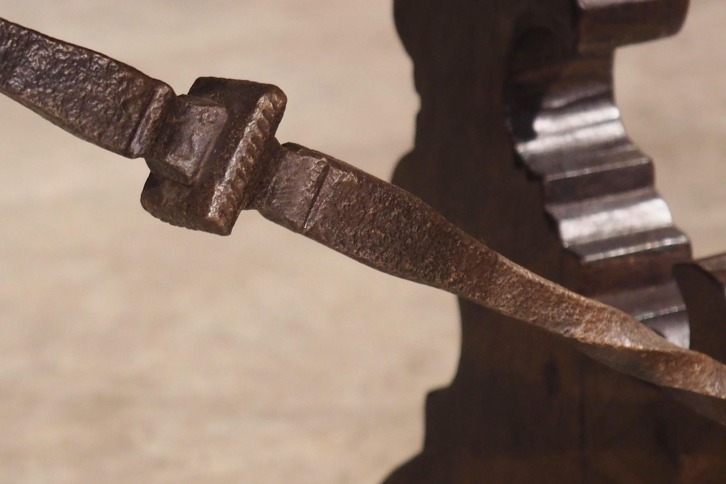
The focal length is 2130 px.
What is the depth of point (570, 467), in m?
0.672
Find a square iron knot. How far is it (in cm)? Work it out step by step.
Location: (212, 153)
Opposite edges: (169, 223), (256, 83)
Size in pixels = √((256 − 169)² + (223 − 83)²) = 165 px
Physical size ≈ 4.2 cm
Distance from the camera = focal length × physical size / size in pixels = 2130 × 4.2 / 165 = 54.2 cm
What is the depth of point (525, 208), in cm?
66.3
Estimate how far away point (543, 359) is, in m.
0.679
